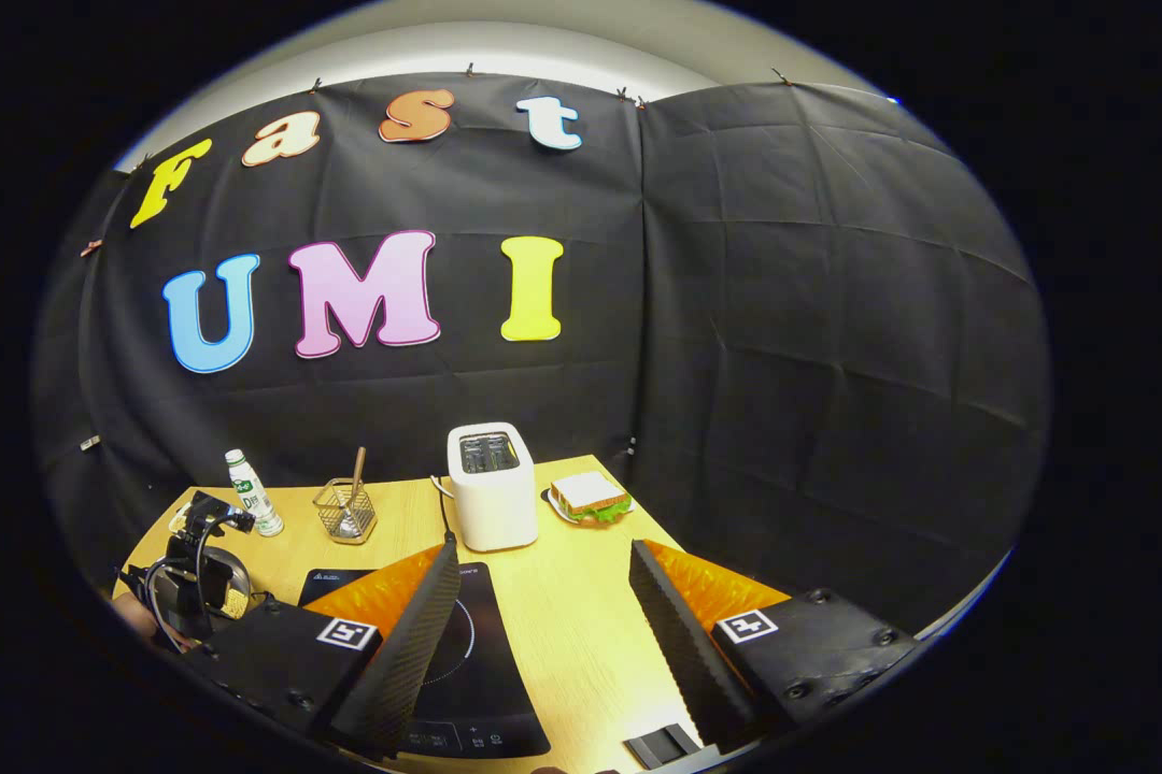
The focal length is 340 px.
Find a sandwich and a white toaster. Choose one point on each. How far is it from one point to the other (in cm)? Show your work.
Sandwich: at (593, 501), depth ~ 55.9 cm
White toaster: at (487, 453), depth ~ 56.4 cm
Offset in the image plane ~ 20.3 cm
Depth offset = 56.4 - 55.9 = 0.5 cm
Total distance = sqrt(offset in the image plane**2 + depth offset**2) = sqrt(20.3**2 + 0.5**2) = 20.3 cm
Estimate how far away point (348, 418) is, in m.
0.811
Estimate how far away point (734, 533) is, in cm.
81.2
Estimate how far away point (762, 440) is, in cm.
74.4
